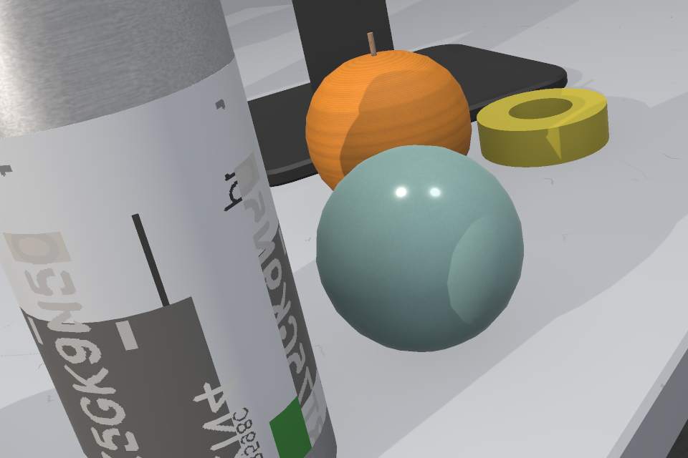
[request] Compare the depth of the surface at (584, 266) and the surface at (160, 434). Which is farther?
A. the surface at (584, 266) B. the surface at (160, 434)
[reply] A. the surface at (584, 266)
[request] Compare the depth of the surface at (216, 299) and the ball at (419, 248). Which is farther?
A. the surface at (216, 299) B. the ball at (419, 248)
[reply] B. the ball at (419, 248)
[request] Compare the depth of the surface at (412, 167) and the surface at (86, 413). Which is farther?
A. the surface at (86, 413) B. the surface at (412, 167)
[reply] B. the surface at (412, 167)
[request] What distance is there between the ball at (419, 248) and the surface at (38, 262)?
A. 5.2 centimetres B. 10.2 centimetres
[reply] B. 10.2 centimetres
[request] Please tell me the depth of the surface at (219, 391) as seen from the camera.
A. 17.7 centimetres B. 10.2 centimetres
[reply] A. 17.7 centimetres
